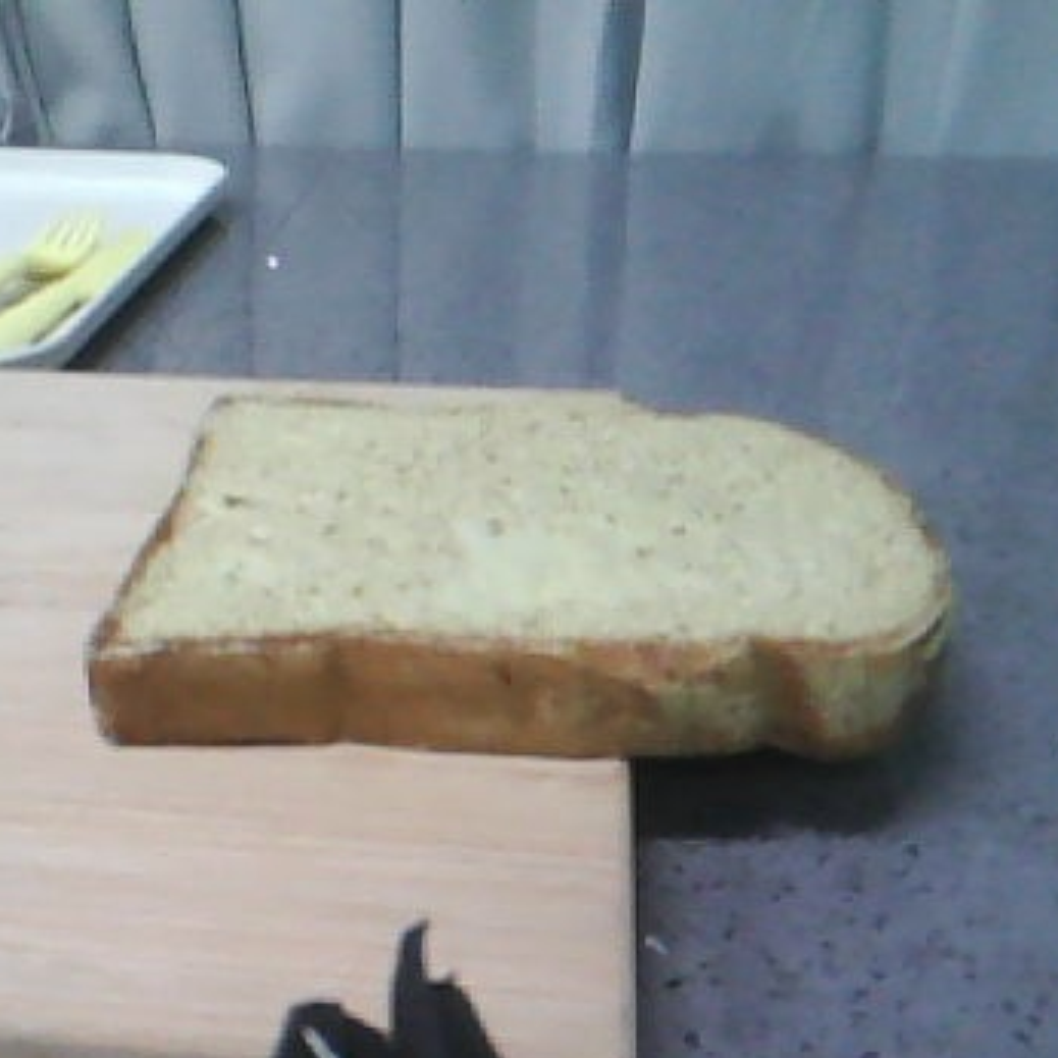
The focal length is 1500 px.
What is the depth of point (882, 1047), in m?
0.210
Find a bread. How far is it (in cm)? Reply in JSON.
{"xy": [524, 573], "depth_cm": 26.3}
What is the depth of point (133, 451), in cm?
35.5
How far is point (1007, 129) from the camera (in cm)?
67.7
